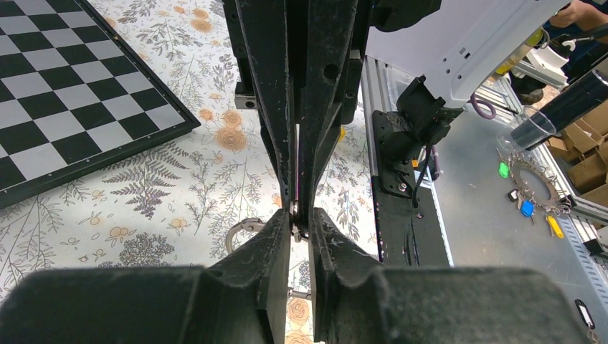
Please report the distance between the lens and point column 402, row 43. I'd estimate 0.739 m.
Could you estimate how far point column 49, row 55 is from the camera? Looks like 0.393 m.
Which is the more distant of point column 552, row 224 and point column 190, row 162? Probably point column 552, row 224.
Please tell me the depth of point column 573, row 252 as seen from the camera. Point column 573, row 252 sits about 0.612 m away.
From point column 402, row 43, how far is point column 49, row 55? It's about 0.682 m.
